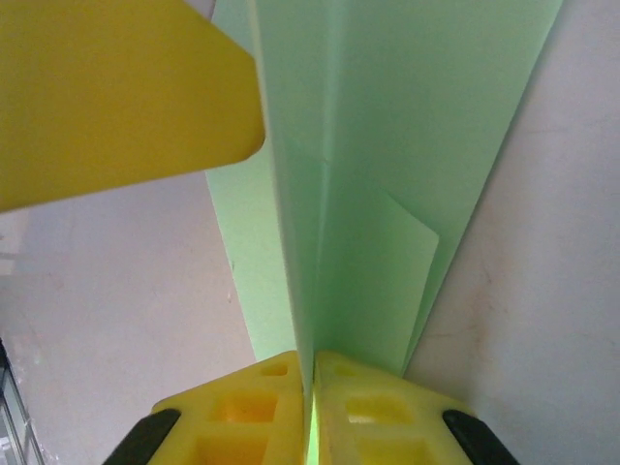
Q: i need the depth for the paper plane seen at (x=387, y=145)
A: 8.2 cm.
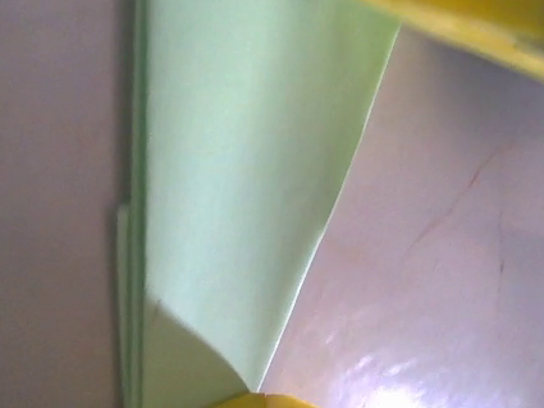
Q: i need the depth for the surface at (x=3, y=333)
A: 6.1 cm.
